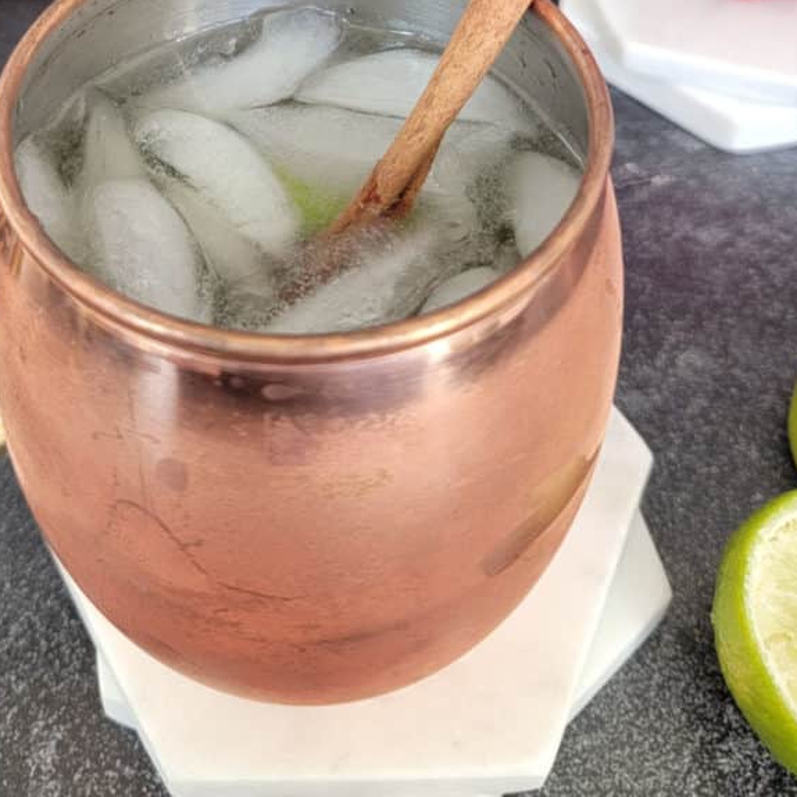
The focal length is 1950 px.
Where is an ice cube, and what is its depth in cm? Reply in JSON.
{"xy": [404, 88], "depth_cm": 31.7}
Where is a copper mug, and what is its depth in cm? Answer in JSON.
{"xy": [243, 425], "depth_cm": 24.9}
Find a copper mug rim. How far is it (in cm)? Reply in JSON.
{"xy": [249, 338], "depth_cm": 24.1}
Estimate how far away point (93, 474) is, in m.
0.264
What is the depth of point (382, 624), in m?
0.268
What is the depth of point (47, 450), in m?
0.271
